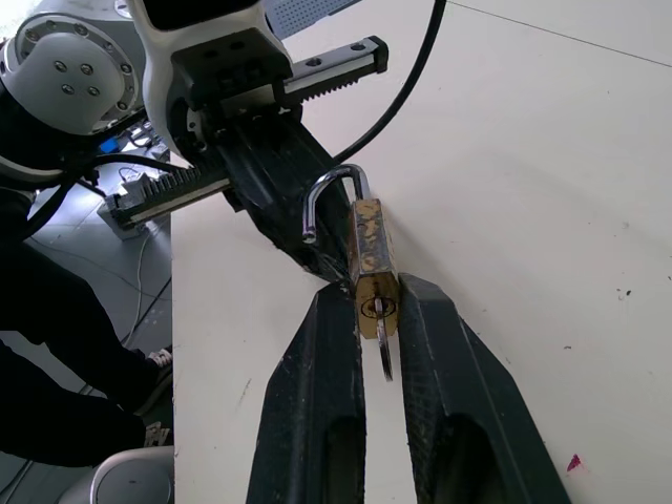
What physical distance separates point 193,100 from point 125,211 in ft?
0.160

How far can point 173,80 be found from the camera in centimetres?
14.5

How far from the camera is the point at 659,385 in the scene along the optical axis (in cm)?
16.2

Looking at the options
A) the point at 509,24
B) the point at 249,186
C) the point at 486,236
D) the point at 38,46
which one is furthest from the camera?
the point at 509,24

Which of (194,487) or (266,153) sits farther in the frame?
(194,487)

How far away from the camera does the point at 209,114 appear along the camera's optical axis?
14.4 cm

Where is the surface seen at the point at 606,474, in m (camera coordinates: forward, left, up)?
(0.150, -0.101, -0.082)

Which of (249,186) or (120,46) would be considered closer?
(249,186)

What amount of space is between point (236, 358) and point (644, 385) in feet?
0.665

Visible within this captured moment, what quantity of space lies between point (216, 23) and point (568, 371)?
19.7cm

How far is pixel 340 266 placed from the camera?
0.118 meters

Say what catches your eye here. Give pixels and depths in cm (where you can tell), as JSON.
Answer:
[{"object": "key", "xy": [384, 353]}, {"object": "brass padlock", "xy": [371, 252], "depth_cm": 9.5}, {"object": "shackle", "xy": [335, 201], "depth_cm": 12.5}]

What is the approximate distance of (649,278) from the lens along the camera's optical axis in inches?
7.51

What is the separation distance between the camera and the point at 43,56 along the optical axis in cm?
17.8

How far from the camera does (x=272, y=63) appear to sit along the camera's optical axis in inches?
5.55

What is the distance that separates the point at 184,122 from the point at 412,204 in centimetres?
17.0

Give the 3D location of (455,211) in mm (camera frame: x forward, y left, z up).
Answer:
(264, -79, 26)

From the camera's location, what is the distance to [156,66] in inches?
5.68
